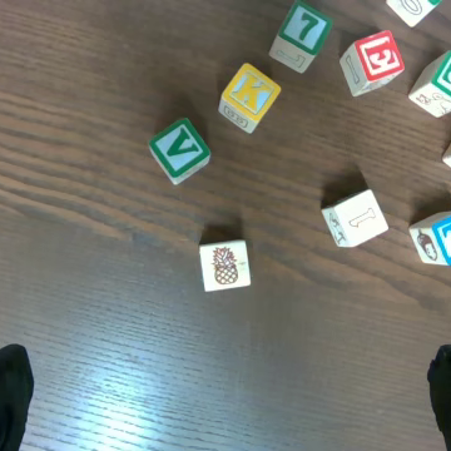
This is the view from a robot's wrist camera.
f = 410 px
in gripper-cam coordinates, is the red-faced cube at pixel [372, 64] an up move or a down move?
up
How far do the fingertips need to slide left or right to match up with the yellow-faced cube at pixel [251, 94]?
1.6 cm right
whats the distance to the white picture cube at pixel [353, 217] from the gripper fingers
about 20.2 cm
Tell me whether the red-faced cube at pixel [372, 64] is left or right of the end effector.
right
Up or down relative to the camera picture to get the arm pointing at the yellow-faced cube at pixel [251, 94]?
up
